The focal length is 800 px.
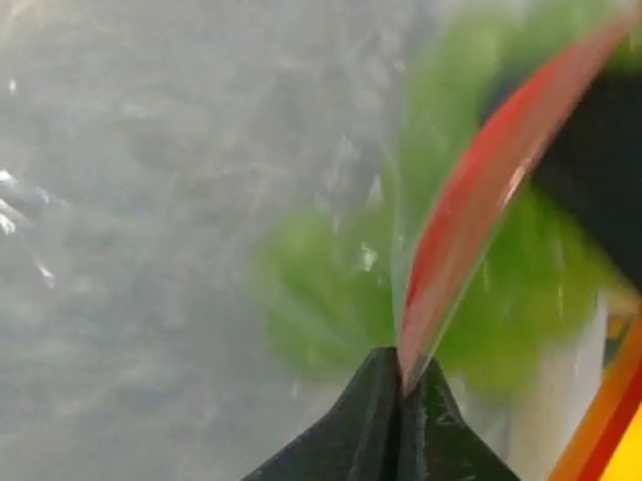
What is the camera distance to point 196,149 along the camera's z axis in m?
0.311

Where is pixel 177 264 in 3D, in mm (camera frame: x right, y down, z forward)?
(-53, 10, 314)

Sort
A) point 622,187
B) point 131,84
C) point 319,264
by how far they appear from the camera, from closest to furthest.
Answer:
point 622,187 < point 131,84 < point 319,264

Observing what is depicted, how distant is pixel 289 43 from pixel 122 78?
0.206 ft

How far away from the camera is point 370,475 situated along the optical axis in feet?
0.286

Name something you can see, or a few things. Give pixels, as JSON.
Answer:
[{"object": "clear zip-top bag", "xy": [100, 130]}]

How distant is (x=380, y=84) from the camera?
0.327 metres

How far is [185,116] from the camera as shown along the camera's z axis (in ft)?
1.010

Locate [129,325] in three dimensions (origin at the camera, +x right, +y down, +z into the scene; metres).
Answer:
(-0.071, 0.032, 0.312)

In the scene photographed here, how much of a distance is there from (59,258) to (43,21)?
0.083 metres

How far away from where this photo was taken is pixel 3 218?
29.6 centimetres

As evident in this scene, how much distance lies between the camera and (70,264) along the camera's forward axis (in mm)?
304

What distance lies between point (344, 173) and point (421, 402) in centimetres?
22.0

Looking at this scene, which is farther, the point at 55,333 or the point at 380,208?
the point at 380,208

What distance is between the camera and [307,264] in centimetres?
32.8

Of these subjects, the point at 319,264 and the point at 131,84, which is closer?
the point at 131,84

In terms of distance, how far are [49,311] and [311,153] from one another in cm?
11.4

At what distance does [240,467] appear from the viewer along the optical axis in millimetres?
331
